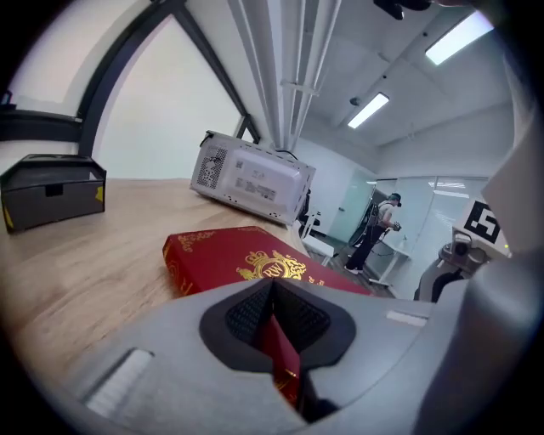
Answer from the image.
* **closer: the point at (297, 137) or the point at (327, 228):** the point at (297, 137)
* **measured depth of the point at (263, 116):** 1.61 meters
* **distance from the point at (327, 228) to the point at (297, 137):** 2.70 meters
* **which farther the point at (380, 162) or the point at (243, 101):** the point at (380, 162)
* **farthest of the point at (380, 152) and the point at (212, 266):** the point at (380, 152)
